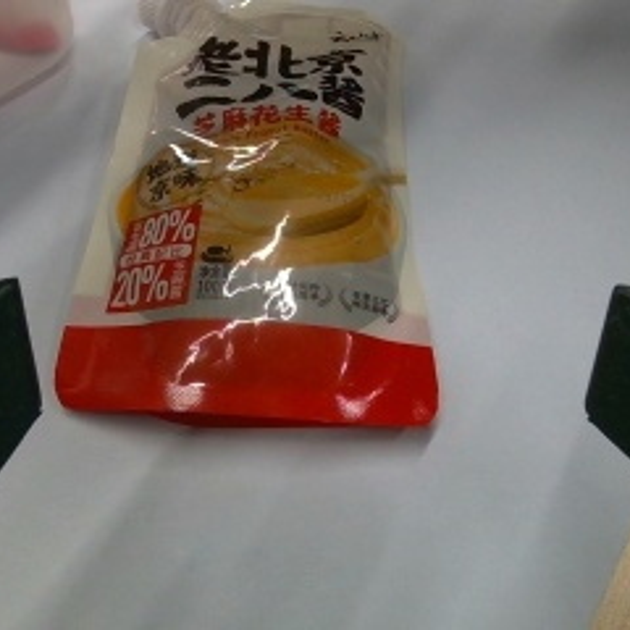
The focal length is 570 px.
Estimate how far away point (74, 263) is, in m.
0.159
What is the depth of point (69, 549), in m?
0.120
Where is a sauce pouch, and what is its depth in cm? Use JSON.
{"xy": [248, 237], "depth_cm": 13.9}
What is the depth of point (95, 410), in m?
0.137
